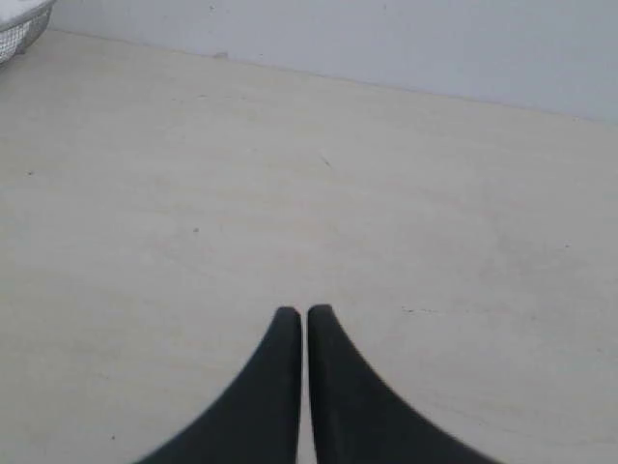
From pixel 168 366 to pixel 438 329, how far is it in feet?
0.593

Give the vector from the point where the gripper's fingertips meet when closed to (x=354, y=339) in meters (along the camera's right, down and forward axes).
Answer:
(0.030, 0.051, 0.197)

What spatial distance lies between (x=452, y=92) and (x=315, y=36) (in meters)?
0.196

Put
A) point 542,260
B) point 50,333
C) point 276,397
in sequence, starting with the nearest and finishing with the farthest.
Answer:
1. point 276,397
2. point 50,333
3. point 542,260

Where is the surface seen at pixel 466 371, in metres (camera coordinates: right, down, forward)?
(0.102, 0.103, 0.308)

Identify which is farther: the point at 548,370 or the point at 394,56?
the point at 394,56

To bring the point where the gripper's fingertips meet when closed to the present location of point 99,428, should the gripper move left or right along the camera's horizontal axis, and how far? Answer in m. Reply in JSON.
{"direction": "left", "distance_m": 0.112}

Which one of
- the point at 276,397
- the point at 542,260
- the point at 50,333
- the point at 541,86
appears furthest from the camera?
the point at 541,86

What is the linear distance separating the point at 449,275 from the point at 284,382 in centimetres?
31.6

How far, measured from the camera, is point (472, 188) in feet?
1.561

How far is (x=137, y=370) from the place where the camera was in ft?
0.929

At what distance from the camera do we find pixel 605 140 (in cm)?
59.0

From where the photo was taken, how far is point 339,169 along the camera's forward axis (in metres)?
0.477

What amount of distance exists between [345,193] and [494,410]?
22.2 centimetres

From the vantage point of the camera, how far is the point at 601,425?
290 millimetres

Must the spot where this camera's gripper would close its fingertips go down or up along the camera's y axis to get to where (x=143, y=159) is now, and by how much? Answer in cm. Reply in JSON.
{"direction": "up", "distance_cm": 8.3}

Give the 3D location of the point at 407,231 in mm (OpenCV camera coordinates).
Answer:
(87, 17, 412)

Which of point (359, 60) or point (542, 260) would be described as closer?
point (542, 260)

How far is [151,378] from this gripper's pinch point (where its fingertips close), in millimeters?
196

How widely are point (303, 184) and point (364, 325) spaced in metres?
0.167

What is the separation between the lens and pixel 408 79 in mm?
637

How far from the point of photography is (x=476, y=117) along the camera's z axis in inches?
23.81

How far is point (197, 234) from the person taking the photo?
15.00 inches

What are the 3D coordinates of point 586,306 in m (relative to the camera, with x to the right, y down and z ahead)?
(0.212, 0.072, 0.366)

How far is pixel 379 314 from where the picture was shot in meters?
0.337

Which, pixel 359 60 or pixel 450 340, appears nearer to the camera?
pixel 450 340

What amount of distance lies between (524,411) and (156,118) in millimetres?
435
